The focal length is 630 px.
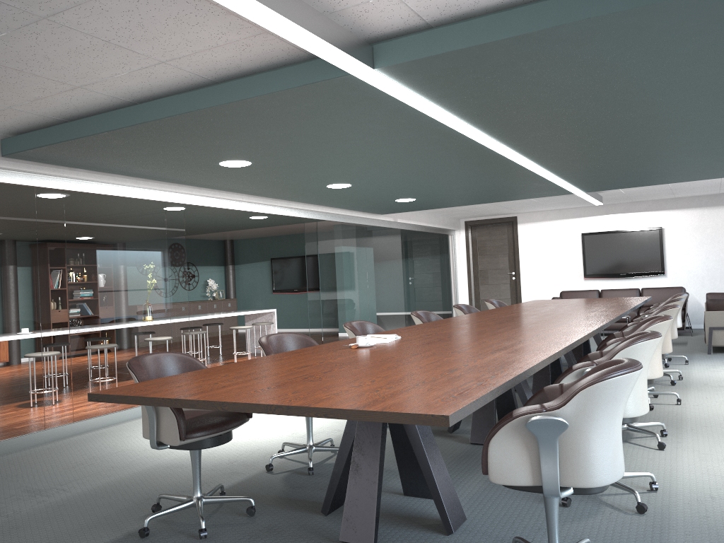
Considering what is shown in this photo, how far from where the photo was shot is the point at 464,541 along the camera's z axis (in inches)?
98.3

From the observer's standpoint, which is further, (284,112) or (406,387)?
(284,112)

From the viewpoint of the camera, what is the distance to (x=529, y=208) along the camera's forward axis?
11.1 m

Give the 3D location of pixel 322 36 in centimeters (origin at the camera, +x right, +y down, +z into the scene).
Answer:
(-16, -94, 251)

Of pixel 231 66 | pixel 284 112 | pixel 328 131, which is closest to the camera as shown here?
pixel 231 66

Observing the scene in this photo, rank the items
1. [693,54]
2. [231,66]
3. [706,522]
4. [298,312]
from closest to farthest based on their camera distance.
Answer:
[706,522]
[693,54]
[231,66]
[298,312]

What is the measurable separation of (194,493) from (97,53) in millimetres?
2098

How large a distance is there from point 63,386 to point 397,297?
590 centimetres

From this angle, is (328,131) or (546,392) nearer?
(546,392)

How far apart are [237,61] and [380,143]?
1.54 metres

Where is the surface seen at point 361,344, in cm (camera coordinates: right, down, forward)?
(0, 39, 334)

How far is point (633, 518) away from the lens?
2643mm

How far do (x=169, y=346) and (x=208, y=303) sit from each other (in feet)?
27.7

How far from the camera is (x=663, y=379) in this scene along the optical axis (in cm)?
587

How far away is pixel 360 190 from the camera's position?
22.0 feet

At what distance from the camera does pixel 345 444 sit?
2.81 metres

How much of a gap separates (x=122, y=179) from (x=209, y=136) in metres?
1.56

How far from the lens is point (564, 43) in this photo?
106 inches

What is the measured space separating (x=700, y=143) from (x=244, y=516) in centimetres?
450

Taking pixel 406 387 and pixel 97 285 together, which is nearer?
pixel 406 387

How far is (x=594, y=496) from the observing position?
2.92 metres

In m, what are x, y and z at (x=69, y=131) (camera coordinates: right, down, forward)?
(-1.83, -0.88, 3.93)

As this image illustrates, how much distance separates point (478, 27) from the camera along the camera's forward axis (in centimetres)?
266
